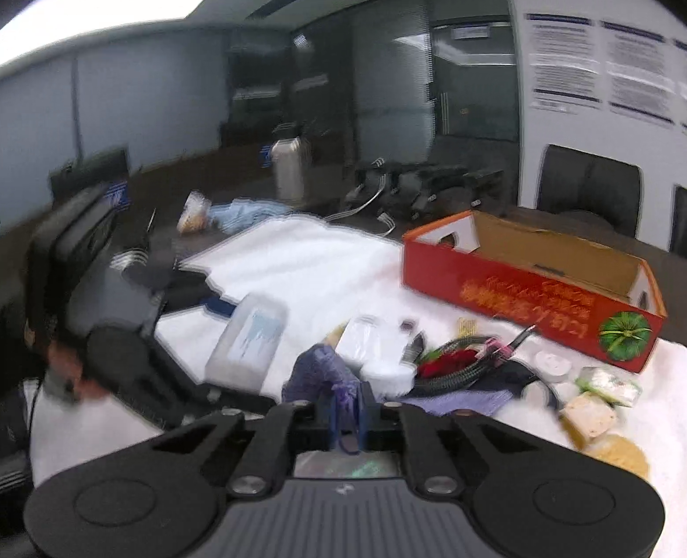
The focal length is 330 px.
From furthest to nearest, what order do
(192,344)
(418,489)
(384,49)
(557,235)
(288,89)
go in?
1. (288,89)
2. (384,49)
3. (557,235)
4. (192,344)
5. (418,489)

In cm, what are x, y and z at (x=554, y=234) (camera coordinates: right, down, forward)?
(33.9, -8.0, 44.6)

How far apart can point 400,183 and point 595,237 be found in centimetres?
51.3

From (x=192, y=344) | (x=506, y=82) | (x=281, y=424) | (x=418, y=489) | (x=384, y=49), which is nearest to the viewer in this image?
(x=418, y=489)

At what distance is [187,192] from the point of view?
1.68 meters

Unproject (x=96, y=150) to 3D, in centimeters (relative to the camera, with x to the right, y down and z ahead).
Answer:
(-259.9, -144.0, 253.0)

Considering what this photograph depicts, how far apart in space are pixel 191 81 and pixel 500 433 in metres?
4.29

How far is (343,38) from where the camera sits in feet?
10.47

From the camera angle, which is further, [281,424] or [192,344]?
[192,344]

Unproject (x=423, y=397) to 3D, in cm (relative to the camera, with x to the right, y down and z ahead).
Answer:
(6.1, 8.8, 22.9)

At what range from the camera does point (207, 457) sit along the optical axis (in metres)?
0.06

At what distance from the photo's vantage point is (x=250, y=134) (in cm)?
199.0

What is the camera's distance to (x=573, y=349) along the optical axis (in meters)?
0.29

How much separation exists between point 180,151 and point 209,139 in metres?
0.41

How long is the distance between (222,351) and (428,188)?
61.5 centimetres

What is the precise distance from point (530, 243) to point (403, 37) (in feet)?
11.10

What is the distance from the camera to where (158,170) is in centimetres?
153.3

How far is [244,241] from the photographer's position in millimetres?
603

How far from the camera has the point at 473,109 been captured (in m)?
2.62

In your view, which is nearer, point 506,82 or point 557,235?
point 557,235

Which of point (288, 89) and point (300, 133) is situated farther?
point (288, 89)

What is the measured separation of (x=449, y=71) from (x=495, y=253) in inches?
116.83

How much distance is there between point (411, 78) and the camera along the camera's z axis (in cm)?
289.7
